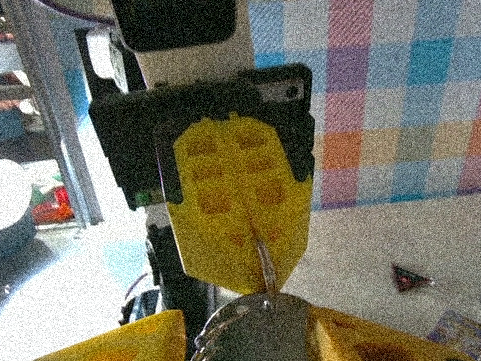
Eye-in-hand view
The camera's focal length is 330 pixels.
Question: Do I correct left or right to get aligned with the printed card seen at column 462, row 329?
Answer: Right, no doubt.

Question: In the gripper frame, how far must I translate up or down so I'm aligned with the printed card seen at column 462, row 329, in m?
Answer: Looks like 0.254 meters down.

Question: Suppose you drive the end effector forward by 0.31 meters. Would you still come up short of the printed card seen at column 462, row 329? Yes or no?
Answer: No

